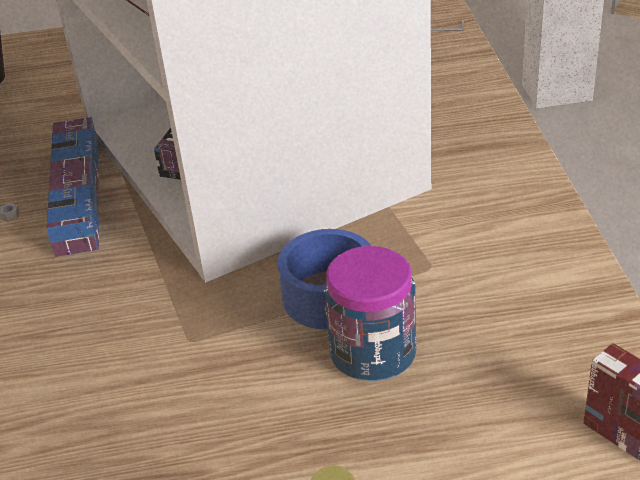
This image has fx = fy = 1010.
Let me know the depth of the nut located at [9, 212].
Estimated at 112.3 cm.
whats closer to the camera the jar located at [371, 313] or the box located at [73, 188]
the jar
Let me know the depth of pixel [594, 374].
Around 80.4 cm.
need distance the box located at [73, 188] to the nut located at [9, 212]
approx 8.4 cm
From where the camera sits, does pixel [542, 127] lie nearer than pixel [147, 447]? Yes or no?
No
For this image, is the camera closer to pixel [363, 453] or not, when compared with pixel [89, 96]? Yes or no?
Yes
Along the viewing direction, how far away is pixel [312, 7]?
That's 91.2 cm.
